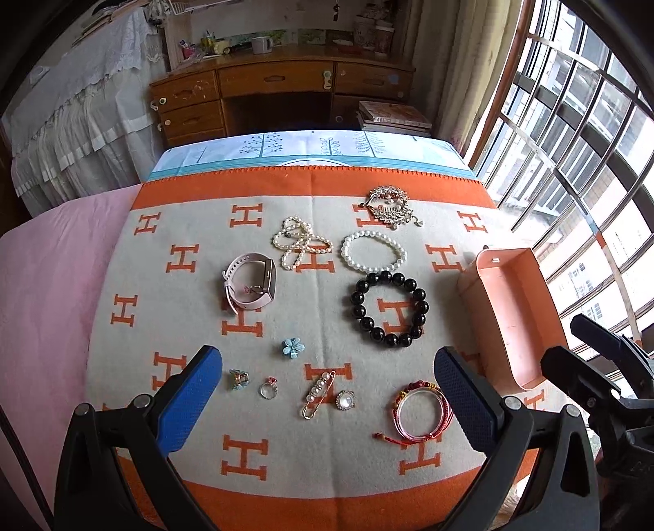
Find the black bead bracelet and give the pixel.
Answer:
(390, 309)

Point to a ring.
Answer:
(267, 389)

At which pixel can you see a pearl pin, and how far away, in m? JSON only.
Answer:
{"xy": [319, 393], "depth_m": 0.224}

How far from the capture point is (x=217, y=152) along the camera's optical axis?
41.9 cm

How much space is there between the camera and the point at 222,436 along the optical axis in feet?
0.641

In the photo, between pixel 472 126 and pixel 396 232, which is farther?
pixel 472 126

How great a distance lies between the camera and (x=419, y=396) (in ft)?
0.736

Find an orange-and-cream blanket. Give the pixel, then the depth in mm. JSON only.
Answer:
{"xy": [286, 445], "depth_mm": 197}

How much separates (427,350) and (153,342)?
1.018 ft

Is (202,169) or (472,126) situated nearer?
(202,169)

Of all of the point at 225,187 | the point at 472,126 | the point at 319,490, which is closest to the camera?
the point at 319,490

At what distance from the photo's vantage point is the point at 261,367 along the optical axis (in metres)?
0.234

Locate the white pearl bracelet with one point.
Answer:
(374, 251)

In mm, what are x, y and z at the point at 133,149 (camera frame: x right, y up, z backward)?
(-944, 629, -843)

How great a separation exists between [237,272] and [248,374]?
121 mm

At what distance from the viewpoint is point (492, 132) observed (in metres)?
0.698

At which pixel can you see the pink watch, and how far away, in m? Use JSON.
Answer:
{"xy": [250, 287], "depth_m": 0.265}

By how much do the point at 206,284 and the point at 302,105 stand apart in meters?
1.051

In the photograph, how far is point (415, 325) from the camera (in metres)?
0.252

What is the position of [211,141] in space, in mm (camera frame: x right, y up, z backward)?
(-246, 291, -444)

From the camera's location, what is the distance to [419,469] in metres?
0.184

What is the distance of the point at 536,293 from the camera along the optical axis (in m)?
0.264

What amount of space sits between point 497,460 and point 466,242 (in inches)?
13.60
